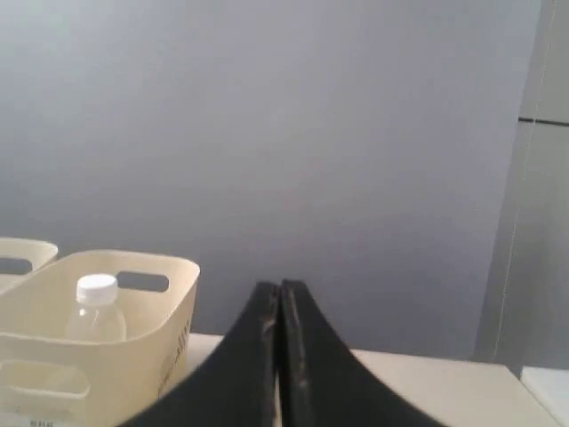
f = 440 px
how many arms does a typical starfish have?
A typical starfish has five arms.
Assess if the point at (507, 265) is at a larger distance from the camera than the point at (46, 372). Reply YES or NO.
YES
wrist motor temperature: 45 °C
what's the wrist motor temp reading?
The wrist motor is at 45 °C.
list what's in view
Two cream bins, a clear bottle with a white cap, a pale tabletop, a grey panel behind it and dark gripper fingers.
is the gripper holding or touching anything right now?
Nothing that I can see
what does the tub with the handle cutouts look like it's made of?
Plastic, by the look of it
